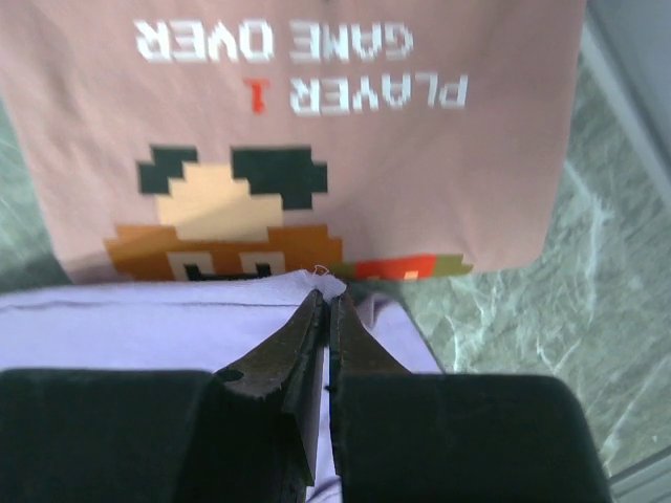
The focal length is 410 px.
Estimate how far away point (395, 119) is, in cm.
17.9
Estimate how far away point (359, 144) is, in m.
0.18
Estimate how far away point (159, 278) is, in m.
0.20
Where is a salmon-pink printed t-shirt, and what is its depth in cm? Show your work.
Location: (315, 126)
Endpoints: (19, 140), (567, 140)
Span in the image = 567 - 19 = 548 px
Actual span ≈ 24.1 cm
Depth = focal length · actual span / span in the image = 410 · 24.1 / 548 = 18.0 cm
